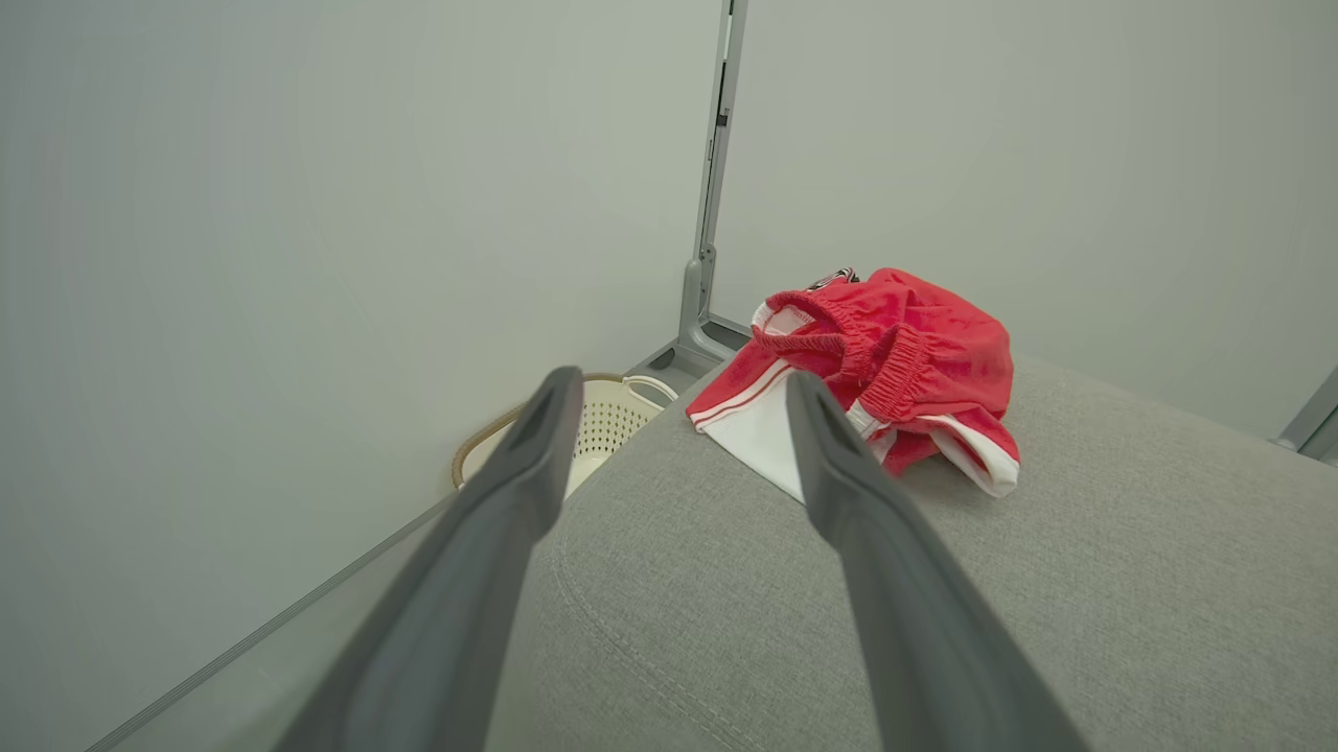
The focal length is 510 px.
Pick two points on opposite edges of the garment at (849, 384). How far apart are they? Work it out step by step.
True size ≈ 21.8 cm
Endpoints: (706, 387), (1011, 381)
Size in pixels = sqrt((1011 - 706)^2 + (387 - 381)^2) = 305 px
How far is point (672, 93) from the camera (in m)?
0.742
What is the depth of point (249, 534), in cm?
45.6
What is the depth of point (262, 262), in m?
0.390
